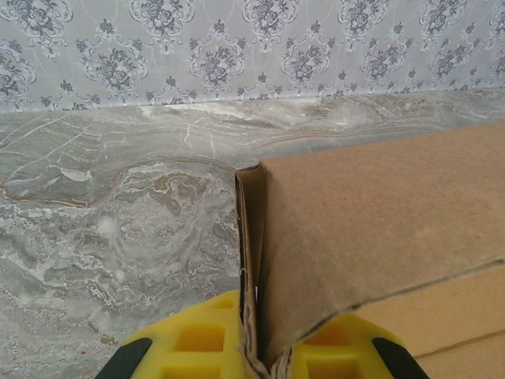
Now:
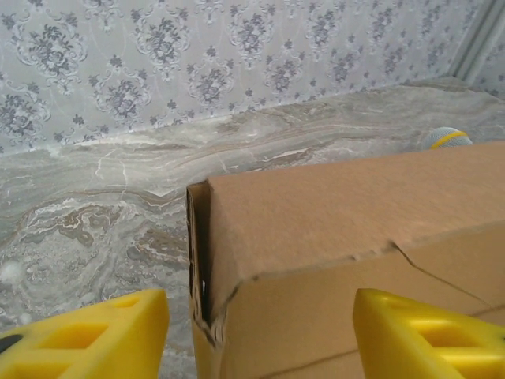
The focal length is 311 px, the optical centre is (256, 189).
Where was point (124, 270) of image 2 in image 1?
[209, 246]
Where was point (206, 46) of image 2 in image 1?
[311, 21]
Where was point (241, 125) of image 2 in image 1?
[330, 111]
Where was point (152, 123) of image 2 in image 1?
[239, 94]
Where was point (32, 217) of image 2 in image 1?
[126, 175]
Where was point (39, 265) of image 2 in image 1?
[132, 225]
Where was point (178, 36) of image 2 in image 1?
[286, 7]
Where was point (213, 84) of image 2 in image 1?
[308, 62]
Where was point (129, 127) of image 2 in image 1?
[216, 95]
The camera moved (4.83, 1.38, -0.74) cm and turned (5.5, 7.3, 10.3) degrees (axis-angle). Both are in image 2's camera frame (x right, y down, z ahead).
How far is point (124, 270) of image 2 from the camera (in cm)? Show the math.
In image 1: (209, 246)
Lens distortion: small
With the camera's turn undone = (209, 246) rotated by (-5.5, -7.3, -10.3) degrees = (180, 291)
Shift in x = 180 − 124 = 56 px
Pixels from centre = 180 − 256 = -76 px
Depth = (focal length × move right − pixels from centre × move ahead) ÷ shift = (311 × 4.83 − (-76) × (-0.74)) ÷ 56 = (1502.13 − 56.24) ÷ 56 = 1445.89 ÷ 56 = 25.8 cm
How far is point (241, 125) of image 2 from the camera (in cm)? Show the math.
In image 1: (330, 111)
Lens distortion: small
With the camera's turn undone = (330, 111) rotated by (-5.5, -7.3, -10.3) degrees = (276, 135)
Shift in x = 276 − 241 = 35 px
Pixels from centre = 276 − 256 = 20 px
Depth = (focal length × move right − pixels from centre × move ahead) ÷ shift = (311 × 4.83 − 20 × (-0.74)) ÷ 35 = (1502.13 − (-14.8)) ÷ 35 = 1516.93 ÷ 35 = 43.3 cm
